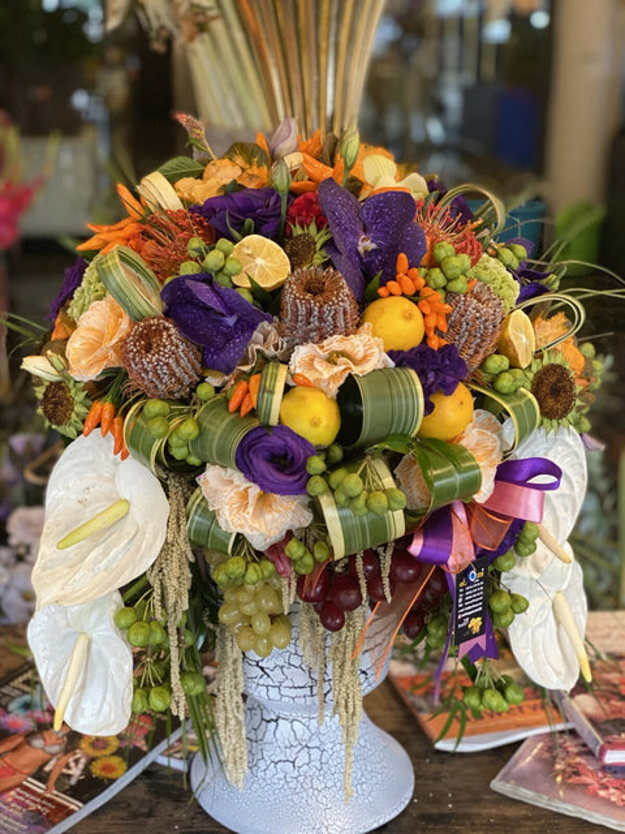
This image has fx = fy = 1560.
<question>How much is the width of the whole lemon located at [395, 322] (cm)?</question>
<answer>5.6 cm</answer>
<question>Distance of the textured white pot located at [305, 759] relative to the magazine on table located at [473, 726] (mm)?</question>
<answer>251 mm</answer>
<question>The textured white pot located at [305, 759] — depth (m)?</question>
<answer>1.647 m</answer>
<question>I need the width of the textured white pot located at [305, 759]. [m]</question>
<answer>0.228 m</answer>
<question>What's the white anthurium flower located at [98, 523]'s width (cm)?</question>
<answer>11.4 cm</answer>
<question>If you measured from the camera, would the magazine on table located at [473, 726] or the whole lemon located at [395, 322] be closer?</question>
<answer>The whole lemon</answer>
